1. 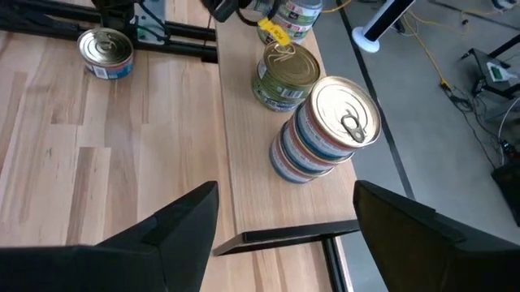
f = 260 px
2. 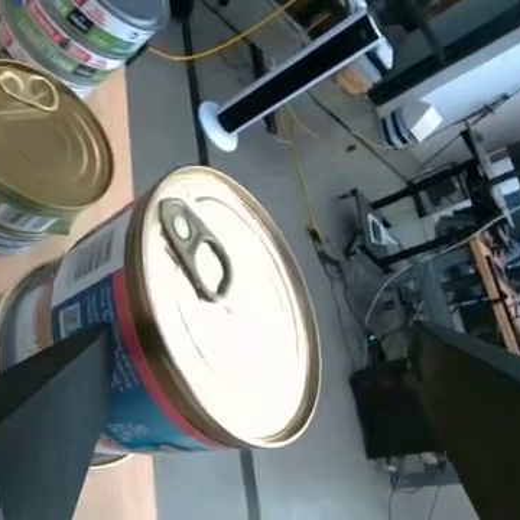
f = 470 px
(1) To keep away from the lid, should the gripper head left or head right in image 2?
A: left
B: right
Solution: B: right
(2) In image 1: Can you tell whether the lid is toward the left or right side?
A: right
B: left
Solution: A: right
